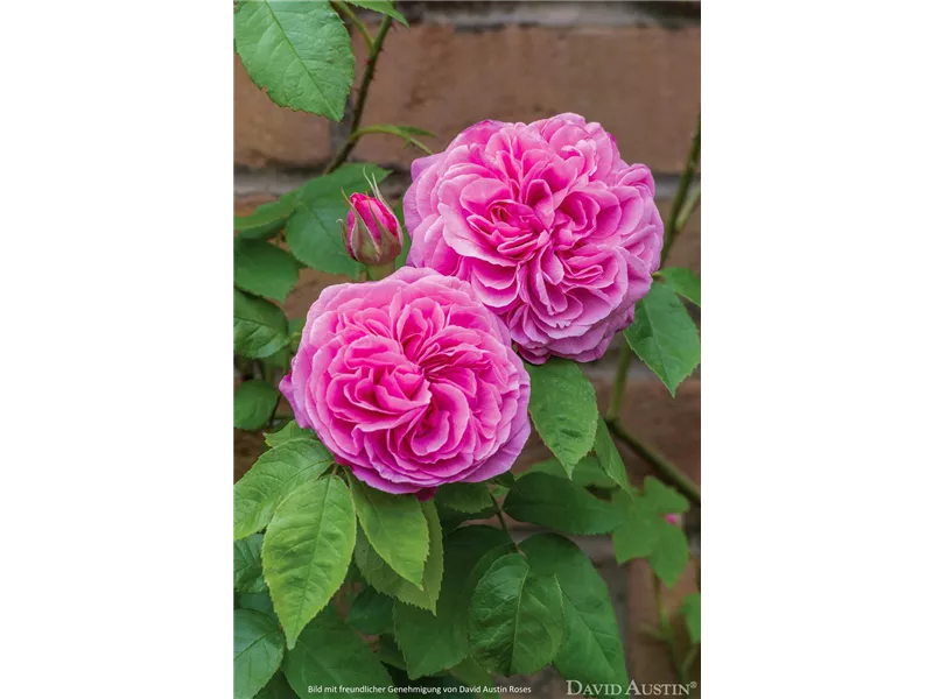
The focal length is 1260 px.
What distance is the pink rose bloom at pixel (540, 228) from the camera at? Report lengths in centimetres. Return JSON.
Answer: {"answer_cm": 45.8}
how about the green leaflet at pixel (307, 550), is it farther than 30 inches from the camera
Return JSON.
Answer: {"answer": false}
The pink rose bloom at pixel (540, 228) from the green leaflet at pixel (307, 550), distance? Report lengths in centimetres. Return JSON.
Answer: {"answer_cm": 14.1}
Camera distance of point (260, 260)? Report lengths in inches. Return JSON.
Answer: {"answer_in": 22.0}
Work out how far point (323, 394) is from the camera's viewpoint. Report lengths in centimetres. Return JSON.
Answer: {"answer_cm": 42.9}
